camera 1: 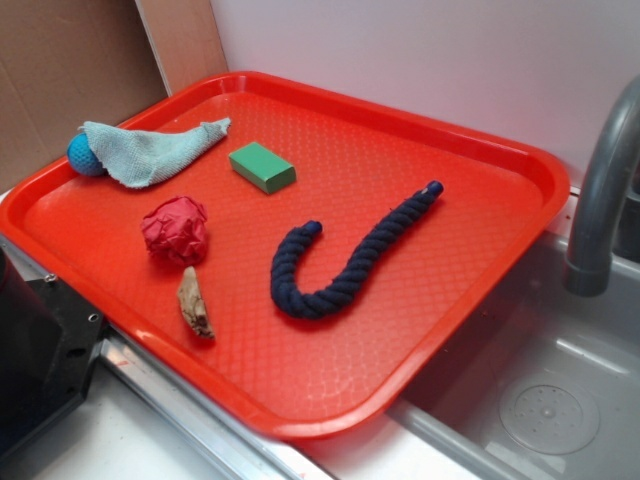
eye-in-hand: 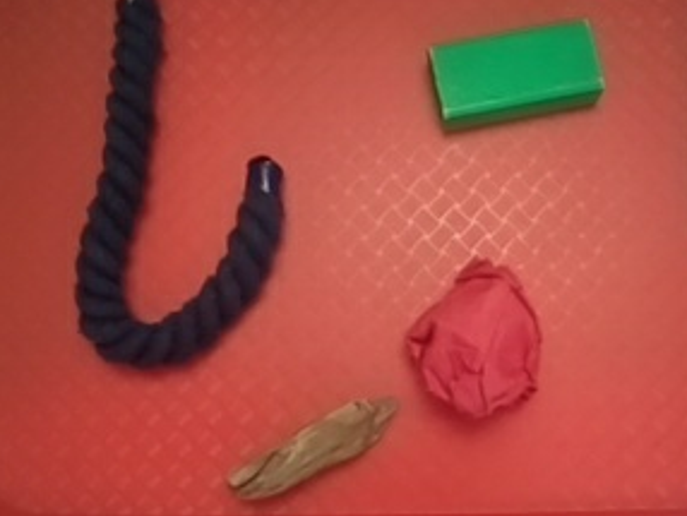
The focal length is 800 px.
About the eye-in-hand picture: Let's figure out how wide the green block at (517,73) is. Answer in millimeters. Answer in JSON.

{"answer_mm": 31}

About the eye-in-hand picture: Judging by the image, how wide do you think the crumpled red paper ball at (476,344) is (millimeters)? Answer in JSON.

{"answer_mm": 46}

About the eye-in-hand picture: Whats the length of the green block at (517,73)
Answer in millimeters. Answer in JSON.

{"answer_mm": 61}

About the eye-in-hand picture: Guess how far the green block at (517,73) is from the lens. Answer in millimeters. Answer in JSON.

{"answer_mm": 289}

